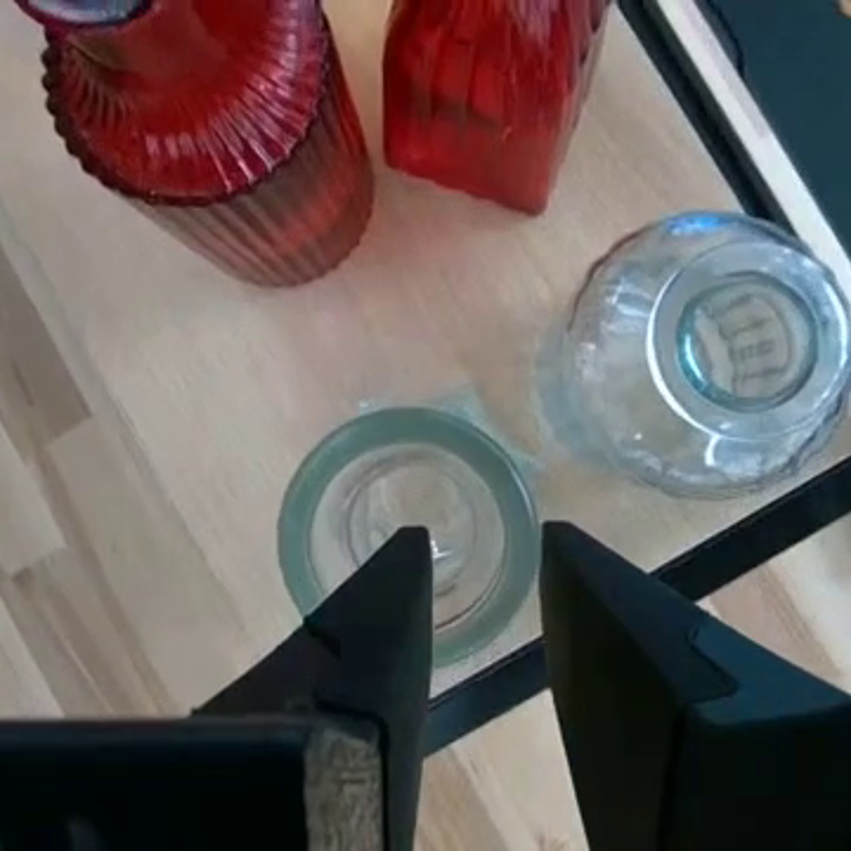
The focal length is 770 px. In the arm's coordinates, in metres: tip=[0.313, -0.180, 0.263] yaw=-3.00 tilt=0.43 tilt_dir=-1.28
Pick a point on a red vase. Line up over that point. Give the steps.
Red vase: at (488, 57)
Going straight down, the gripper lands at: (472, 500)
Error right in the picture ≈ 0.002 m
Error up in the picture ≈ 0.101 m
Picture right, in the arm's axes = (cos(yaw), sin(yaw)) = (cos(-3.00), sin(-3.00)) = (-0.990, -0.141)
Picture up, in the arm's axes = (-sin(yaw), cos(yaw)) = (0.141, -0.990)
Move = error right · picture right + error up · picture up = 0.002 · (-0.990, -0.141) + 0.101 · (0.141, -0.990) = (0.012, -0.100) m
Target = tip + move = (0.313, -0.180) + (0.012, -0.100) = (0.325, -0.280) m
Length of the move = √(0.012² + (-0.100)²) = 0.101 m
Lined up before moving (within 0.02 m)? 0.101 ≥ 0.02, so no
